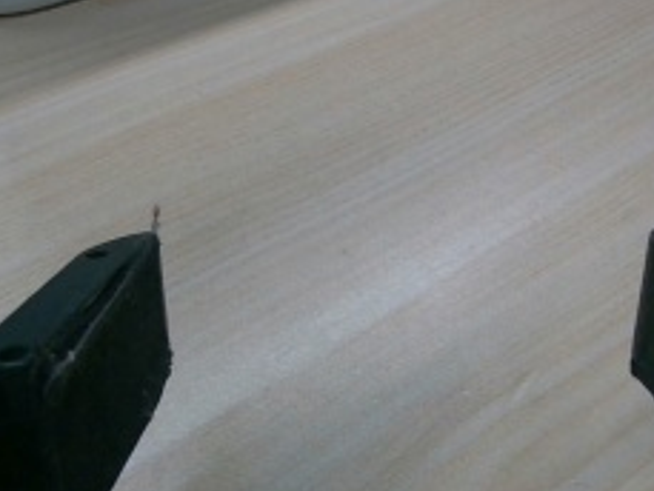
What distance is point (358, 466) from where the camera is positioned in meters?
0.126

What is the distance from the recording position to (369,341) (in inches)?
5.52

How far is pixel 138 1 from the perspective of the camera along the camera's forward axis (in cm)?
19.3

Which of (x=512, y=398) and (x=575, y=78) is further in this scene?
(x=575, y=78)

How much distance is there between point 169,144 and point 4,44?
6.2cm

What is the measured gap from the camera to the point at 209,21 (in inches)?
7.49

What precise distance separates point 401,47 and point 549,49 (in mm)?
49

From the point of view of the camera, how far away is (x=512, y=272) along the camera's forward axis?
0.151m

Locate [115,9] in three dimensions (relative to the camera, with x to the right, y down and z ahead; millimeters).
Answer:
(-65, -73, 190)

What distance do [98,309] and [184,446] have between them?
0.059 meters

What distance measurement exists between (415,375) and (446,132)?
72 millimetres

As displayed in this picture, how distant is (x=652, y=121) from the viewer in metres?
0.181

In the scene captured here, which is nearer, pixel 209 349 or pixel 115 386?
pixel 115 386

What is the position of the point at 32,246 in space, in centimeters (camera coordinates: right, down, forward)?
(-6.8, 0.0, 14.7)

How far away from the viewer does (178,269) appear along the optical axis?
0.480 feet

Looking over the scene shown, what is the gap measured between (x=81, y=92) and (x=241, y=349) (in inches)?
3.47

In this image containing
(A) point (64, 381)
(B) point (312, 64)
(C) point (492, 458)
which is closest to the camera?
(A) point (64, 381)

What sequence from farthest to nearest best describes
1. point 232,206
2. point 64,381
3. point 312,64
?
1. point 312,64
2. point 232,206
3. point 64,381

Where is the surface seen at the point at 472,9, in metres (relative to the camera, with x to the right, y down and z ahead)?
(0.049, -0.079, 0.202)

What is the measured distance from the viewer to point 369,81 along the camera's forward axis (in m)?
0.182

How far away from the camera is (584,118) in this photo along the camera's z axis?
180 millimetres

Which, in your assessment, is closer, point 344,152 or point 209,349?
point 209,349

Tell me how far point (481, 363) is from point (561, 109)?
87 mm
